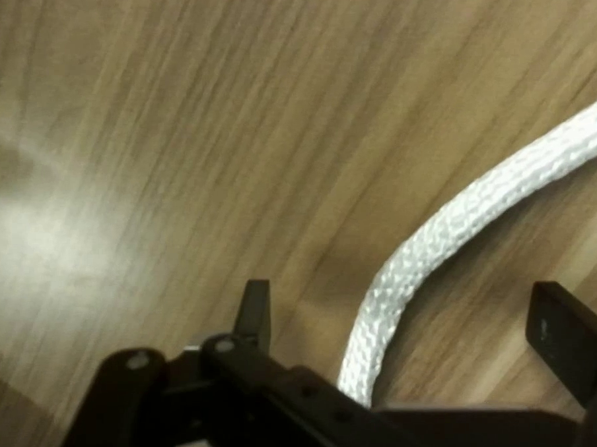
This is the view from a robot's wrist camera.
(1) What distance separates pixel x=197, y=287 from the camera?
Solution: It's 0.185m away.
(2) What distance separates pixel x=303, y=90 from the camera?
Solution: It's 0.163m away.
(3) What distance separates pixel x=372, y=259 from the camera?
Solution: It's 0.170m away.
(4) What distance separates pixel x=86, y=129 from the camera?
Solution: It's 0.180m away.
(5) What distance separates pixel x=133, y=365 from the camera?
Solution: It's 0.104m away.
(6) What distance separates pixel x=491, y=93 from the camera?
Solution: It's 0.153m away.
